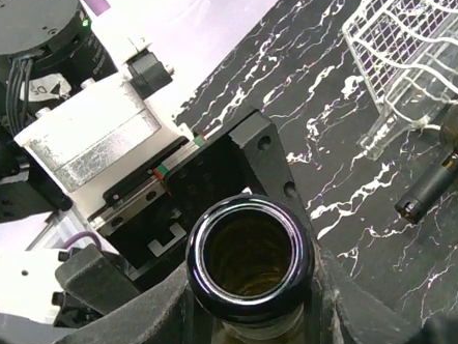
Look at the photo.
The white label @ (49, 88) right or left of gripper?
Answer:
left
Using the wine bottle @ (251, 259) as the anchor, say whether the white label is right or left of it in the image.
Answer:
left
which direction in depth does the white label travel to get to the wine bottle: farther from the camera or closer to it?
Answer:
closer
The white label doesn't move. Which direction in the frame, up or down, does the wine bottle have to travel to reach it?
Answer:
up
